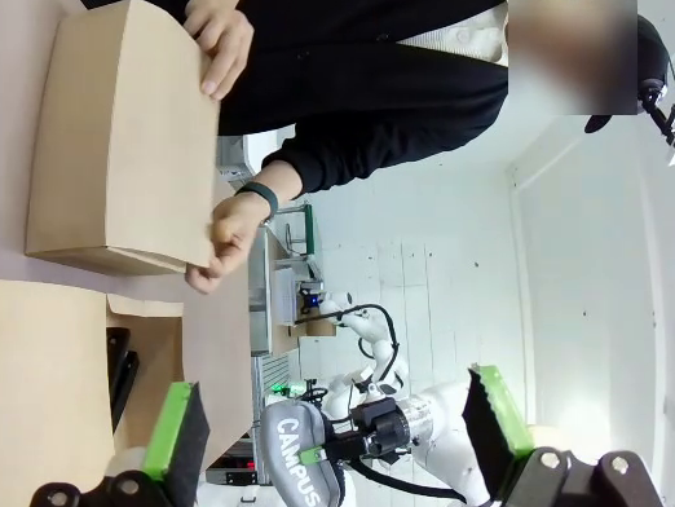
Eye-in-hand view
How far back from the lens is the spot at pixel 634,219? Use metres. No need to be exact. 2.05 metres
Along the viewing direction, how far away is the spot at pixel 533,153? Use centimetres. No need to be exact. 326 centimetres
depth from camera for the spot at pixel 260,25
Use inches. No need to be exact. 23 inches
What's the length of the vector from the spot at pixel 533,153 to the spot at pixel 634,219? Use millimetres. 1343 millimetres
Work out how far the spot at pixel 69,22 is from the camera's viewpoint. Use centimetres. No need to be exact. 36 centimetres
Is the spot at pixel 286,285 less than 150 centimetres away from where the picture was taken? No
